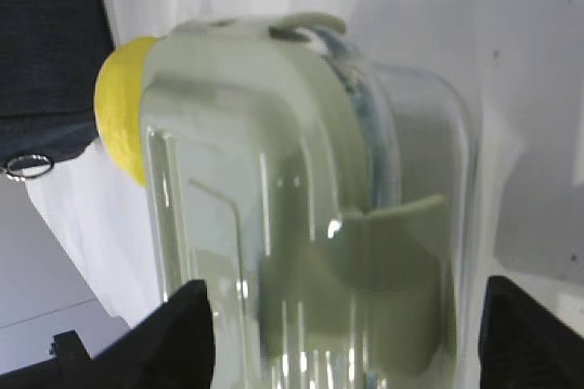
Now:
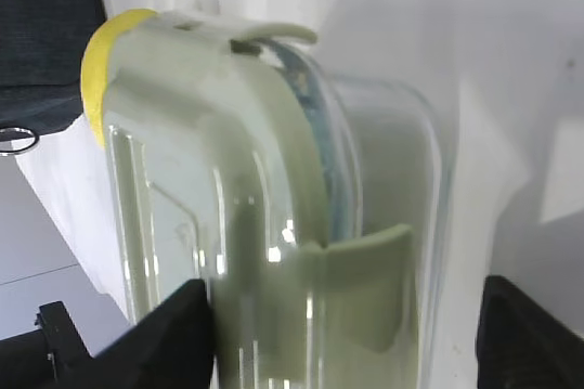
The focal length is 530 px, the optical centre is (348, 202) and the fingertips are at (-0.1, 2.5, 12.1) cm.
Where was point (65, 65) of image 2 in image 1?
[79, 94]
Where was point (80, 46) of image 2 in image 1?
[91, 76]
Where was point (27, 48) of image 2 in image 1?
[44, 79]
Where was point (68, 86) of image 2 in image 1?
[82, 113]
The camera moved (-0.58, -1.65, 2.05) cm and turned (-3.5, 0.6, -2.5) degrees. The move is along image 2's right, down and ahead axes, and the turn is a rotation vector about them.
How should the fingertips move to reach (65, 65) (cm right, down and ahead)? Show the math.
In image 1: (79, 94)
Lens distortion: small
With the camera's turn undone = (79, 94) rotated by (3.5, -0.6, 2.5) degrees = (74, 47)
Disparity in y = 47 - 65 = -18 px
Pixels from centre = 47 - 202 = -155 px
Depth = (focal length * move down - pixels from centre * move ahead) / disparity = (530 * (-1.65) - (-155) * 2.05) / (-18) = (-874.5 - (-317.75)) / (-18) = -556.75 / (-18) = 30.9 cm
Right of the camera: about -16.3 cm
Down from the camera: about -7.9 cm
From the fingertips = (right, down, depth) - fingertips = (-16.3, -7.9, 30.9) - (-0.1, 2.5, 12.1) = (-16.2, -10.4, 18.8) cm
Between the fingers? no
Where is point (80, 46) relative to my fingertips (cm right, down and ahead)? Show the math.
In image 1: (91, 76)
Lens distortion: small
With the camera's turn undone = (91, 76) rotated by (3.5, -0.6, 2.5) degrees = (86, 29)
Disparity in y = 29 - 46 = -17 px
Pixels from centre = 29 - 202 = -173 px
Depth = (focal length * move down - pixels from centre * move ahead) / disparity = (530 * (-1.65) - (-173) * 2.05) / (-17) = (-874.5 - (-354.65)) / (-17) = -519.85 / (-17) = 30.6 cm
Right of the camera: about -15.2 cm
Down from the camera: about -8.9 cm
From the fingertips = (right, down, depth) - fingertips = (-15.2, -8.9, 30.6) - (-0.1, 2.5, 12.1) = (-15.1, -11.4, 18.5) cm
Between the fingers? no
